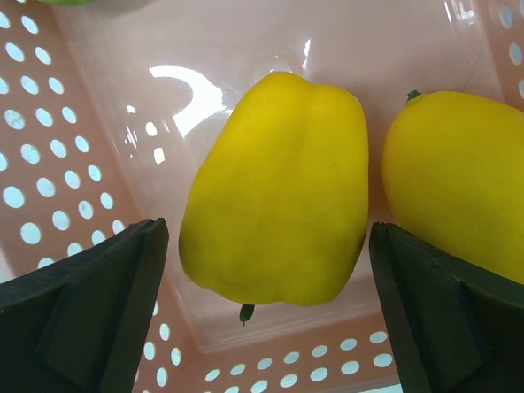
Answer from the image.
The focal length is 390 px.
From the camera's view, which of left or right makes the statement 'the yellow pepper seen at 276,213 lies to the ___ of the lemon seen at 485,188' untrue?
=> right
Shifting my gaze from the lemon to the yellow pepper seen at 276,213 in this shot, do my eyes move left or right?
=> left
